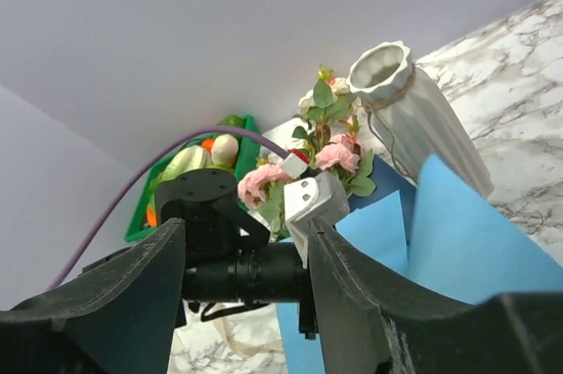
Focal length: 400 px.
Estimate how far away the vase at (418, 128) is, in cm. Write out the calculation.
Physical size ≈ 7.8 cm
Edges: (387, 149), (451, 108)
Size in pixels = sqrt((451 - 387)^2 + (149 - 108)^2) = 76 px
Distance from the camera = focal length * physical size / size in pixels = 400 * 7.8 / 76 = 41.1 cm
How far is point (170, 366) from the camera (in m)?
0.714
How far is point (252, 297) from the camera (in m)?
0.348
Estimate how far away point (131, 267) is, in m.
0.097
